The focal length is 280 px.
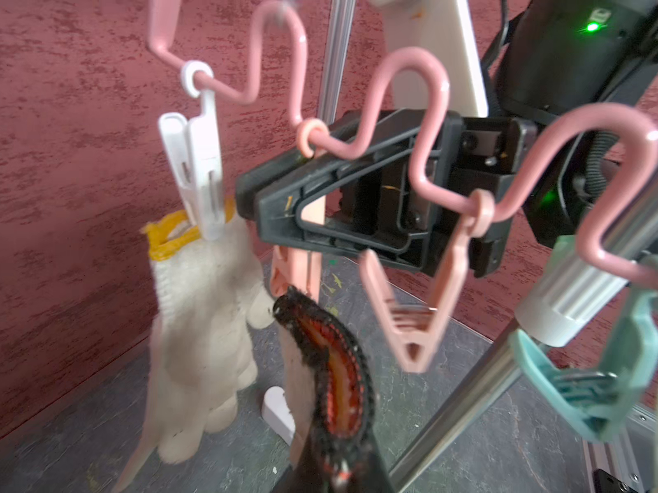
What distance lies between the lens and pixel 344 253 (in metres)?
0.112

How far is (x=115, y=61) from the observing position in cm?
29.9

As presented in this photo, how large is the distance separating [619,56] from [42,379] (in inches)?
25.19

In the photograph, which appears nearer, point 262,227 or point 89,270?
point 262,227

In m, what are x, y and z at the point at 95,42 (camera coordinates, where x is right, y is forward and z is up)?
(-0.228, 0.279, 0.187)

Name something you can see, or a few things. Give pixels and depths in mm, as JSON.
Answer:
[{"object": "pink clip", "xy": [293, 269], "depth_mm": 112}]

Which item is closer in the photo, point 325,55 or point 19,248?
point 19,248

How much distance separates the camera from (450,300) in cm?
9.6

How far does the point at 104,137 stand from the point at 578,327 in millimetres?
448

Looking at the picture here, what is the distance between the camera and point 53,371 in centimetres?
39.3

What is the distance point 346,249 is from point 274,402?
14.77 inches

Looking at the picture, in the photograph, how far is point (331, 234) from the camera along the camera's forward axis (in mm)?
105

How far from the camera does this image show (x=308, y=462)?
0.065m

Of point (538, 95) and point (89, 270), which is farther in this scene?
point (89, 270)

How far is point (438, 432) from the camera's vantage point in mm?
224

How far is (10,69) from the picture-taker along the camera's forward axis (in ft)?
0.795

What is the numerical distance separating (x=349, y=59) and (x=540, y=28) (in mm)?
545

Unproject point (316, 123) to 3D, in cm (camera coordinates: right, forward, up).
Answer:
(-0.4, 9.6, 4.0)
